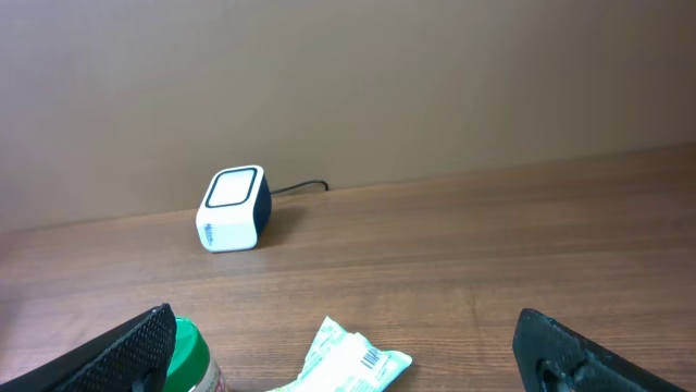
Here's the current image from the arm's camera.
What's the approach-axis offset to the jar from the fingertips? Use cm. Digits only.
8.8

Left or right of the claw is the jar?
left

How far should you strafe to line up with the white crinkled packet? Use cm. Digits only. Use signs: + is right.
0.3

